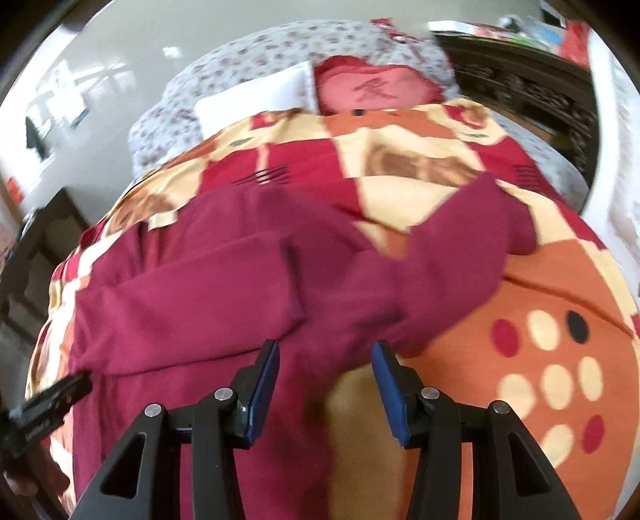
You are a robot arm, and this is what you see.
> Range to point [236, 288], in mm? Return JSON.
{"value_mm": 181}
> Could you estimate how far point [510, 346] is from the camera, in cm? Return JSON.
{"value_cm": 14.6}
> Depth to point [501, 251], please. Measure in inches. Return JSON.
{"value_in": 5.9}
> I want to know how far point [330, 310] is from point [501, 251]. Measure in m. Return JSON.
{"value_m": 0.137}
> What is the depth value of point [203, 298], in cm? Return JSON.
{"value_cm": 19.2}
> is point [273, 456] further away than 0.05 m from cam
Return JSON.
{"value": true}
